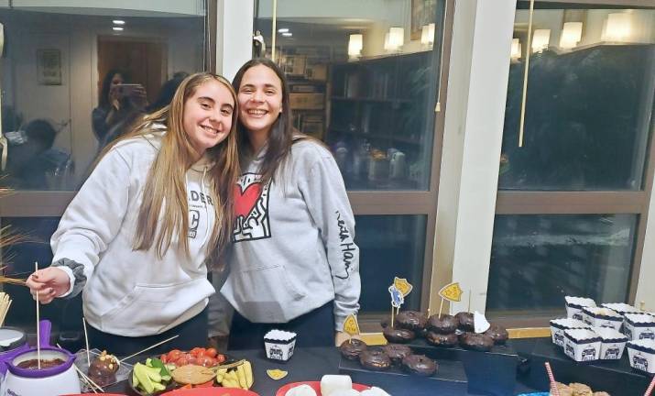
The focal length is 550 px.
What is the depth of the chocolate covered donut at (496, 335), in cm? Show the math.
Edges: (490, 325), (505, 342)
Actual size ≈ 6.1 cm
Size in pixels = √((505 − 490)² + (342 − 325)²) = 23 px
Depth = focal length × actual size ÷ size in pixels = 550 × 6.1 ÷ 23 = 145.9 cm
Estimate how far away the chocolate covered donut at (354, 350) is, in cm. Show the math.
Edges: (338, 347), (366, 347)
Actual size ≈ 7.2 cm
Size in pixels = 366 − 338 = 28 px
Depth = focal length × actual size ÷ size in pixels = 550 × 7.2 ÷ 28 = 141.4 cm
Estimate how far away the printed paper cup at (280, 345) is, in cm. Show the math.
Edges: (264, 344), (295, 344)
Actual size ≈ 8.2 cm
Size in pixels = 295 − 264 = 31 px
Depth = focal length × actual size ÷ size in pixels = 550 × 8.2 ÷ 31 = 145.5 cm
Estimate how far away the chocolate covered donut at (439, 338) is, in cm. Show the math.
Edges: (425, 337), (458, 340)
Actual size ≈ 8.6 cm
Size in pixels = √((458 − 425)² + (340 − 337)²) = 33 px
Depth = focal length × actual size ÷ size in pixels = 550 × 8.6 ÷ 33 = 143.3 cm
